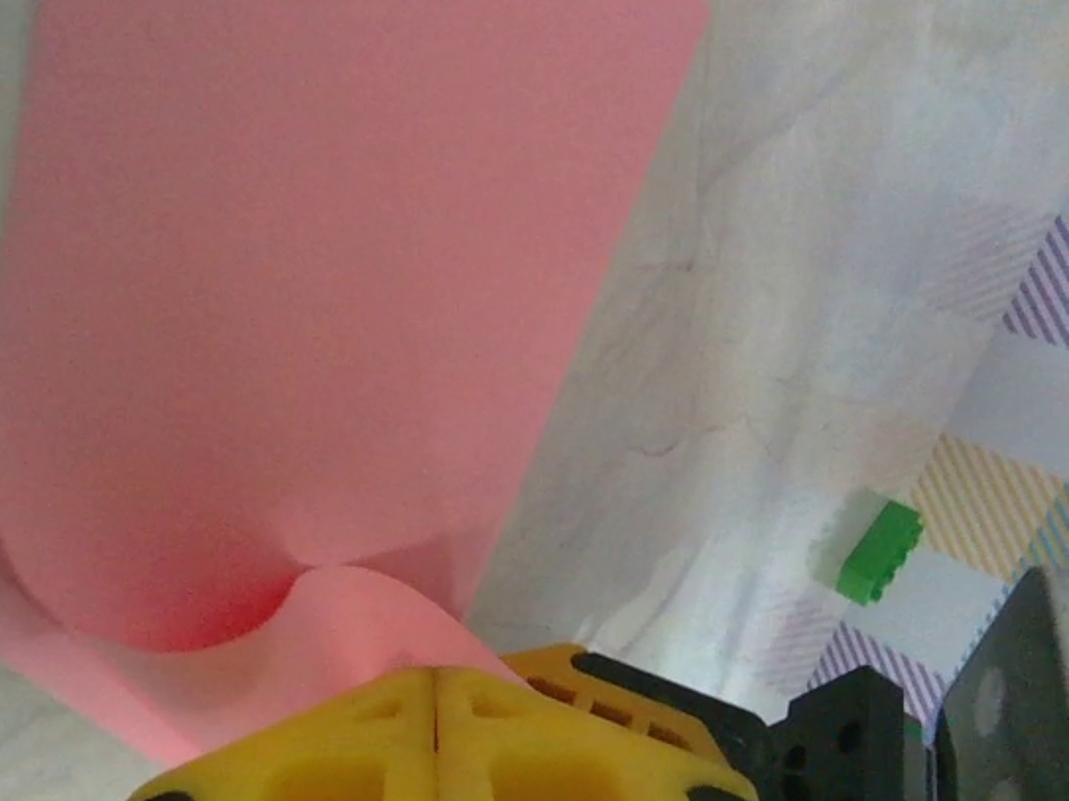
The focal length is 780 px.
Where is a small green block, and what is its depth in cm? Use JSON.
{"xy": [886, 542], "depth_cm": 48.1}
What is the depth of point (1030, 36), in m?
0.283
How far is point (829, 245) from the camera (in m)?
0.226
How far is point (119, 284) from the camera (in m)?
0.081
